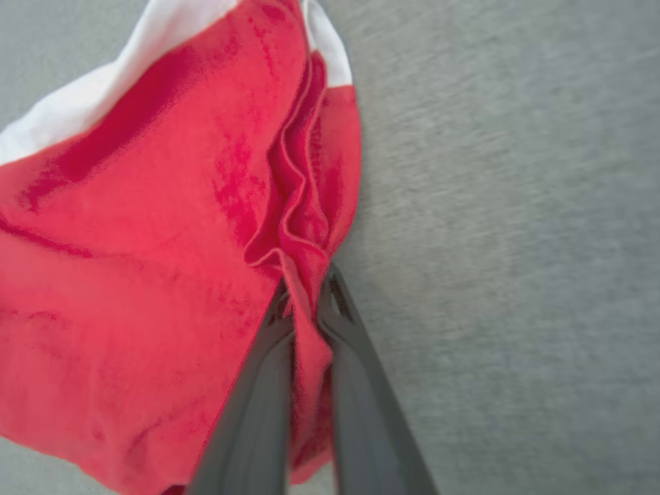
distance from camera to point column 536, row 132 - 93 mm
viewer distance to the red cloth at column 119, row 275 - 140 mm
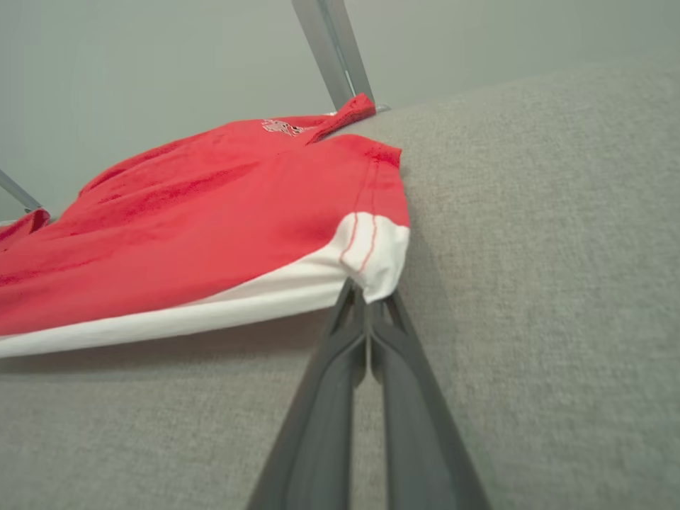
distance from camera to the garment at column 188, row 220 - 216 mm
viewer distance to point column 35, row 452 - 167 mm
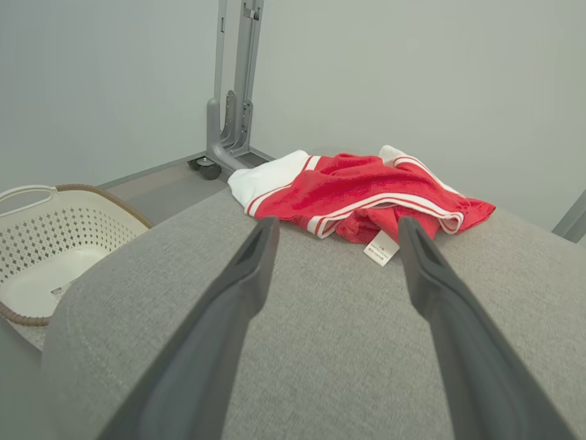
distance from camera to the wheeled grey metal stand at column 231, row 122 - 992 mm
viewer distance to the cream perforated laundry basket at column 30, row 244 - 638 mm
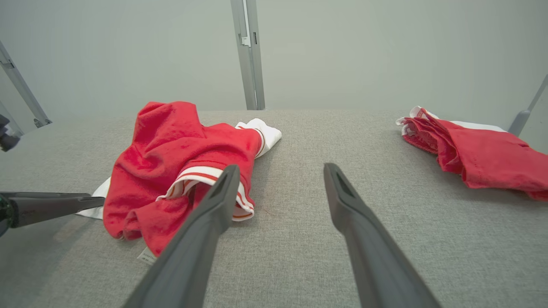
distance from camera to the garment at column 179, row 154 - 195 mm
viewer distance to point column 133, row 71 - 788 mm
